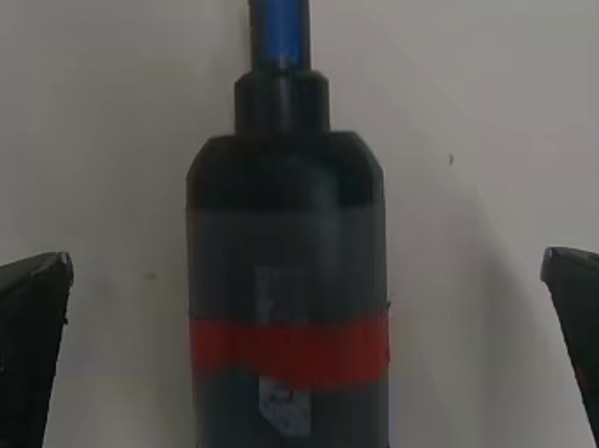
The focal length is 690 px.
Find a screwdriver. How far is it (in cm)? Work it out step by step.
Location: (288, 315)
Edges: (190, 307), (388, 300)
Span in the image = sqrt((388 - 190)^2 + (307 - 300)^2) = 198 px
Actual span ≈ 3.1 cm
Distance = focal length * actual span / span in the image = 690 * 3.1 / 198 = 10.8 cm
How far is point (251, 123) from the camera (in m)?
0.111
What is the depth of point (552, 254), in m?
0.100
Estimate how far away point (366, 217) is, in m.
0.104
